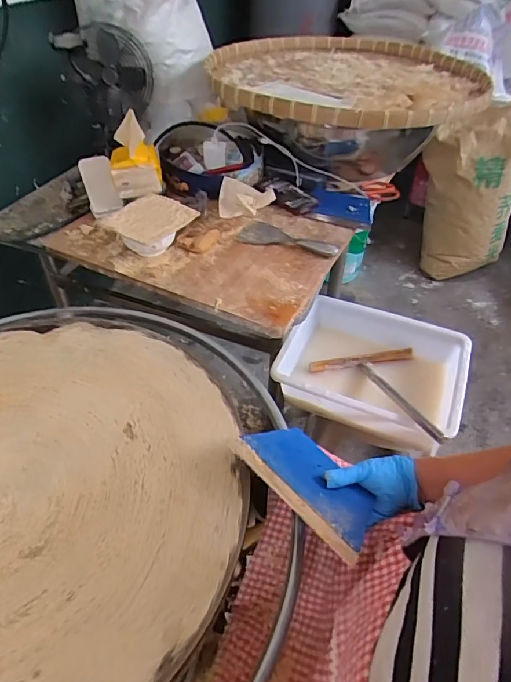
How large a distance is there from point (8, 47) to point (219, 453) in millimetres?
1058

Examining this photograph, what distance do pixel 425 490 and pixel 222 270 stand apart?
0.540 m

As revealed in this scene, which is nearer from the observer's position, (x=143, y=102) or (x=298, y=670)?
(x=298, y=670)

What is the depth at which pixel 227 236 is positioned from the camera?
0.982 m

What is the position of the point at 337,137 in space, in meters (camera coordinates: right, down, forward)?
(0.201, -0.498, 1.087)

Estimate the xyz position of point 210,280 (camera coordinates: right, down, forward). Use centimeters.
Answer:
(-8.8, -11.7, 87.0)

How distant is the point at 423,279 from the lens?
1.744 metres

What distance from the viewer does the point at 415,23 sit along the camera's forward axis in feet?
5.090

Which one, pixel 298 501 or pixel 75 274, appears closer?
pixel 298 501

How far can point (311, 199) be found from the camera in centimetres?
107.4

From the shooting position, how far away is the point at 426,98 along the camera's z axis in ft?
3.409

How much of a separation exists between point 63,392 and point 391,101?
3.118 feet

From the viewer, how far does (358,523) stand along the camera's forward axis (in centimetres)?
51.0

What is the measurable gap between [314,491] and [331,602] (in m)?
0.144

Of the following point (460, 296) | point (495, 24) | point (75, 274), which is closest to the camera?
point (75, 274)

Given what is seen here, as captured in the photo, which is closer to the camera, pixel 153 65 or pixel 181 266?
pixel 181 266

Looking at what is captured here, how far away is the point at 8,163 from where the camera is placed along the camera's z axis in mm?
1177

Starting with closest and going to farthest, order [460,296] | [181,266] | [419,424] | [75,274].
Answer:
[419,424]
[181,266]
[75,274]
[460,296]

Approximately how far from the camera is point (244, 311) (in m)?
0.804

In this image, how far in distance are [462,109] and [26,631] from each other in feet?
3.729

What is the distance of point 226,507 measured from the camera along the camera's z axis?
0.522m

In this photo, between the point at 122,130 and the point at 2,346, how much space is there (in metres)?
0.539

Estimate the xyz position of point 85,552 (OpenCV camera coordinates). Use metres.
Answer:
(-0.186, 0.231, 0.487)
